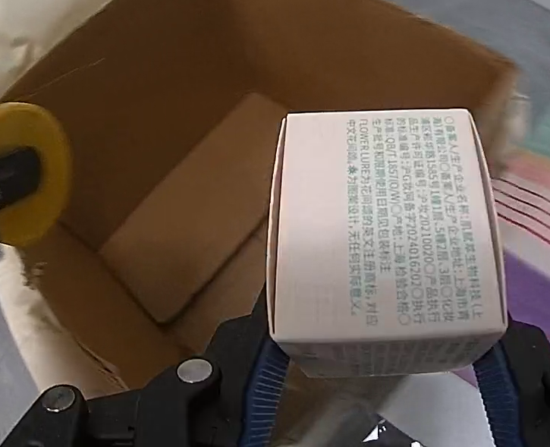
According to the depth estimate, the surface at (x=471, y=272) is 7.9 centimeters from the camera.
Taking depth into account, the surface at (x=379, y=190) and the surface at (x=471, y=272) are 2.4 centimeters apart.
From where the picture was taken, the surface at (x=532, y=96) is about 92.2 centimeters away.
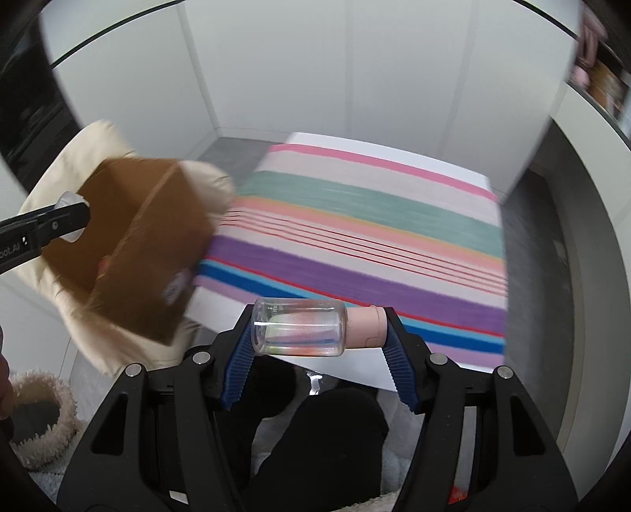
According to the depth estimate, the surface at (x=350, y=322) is 10.2 centimeters from the camera.
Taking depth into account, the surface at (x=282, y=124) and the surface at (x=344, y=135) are 35.5 centimeters apart.
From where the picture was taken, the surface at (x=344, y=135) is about 114.3 centimeters away.
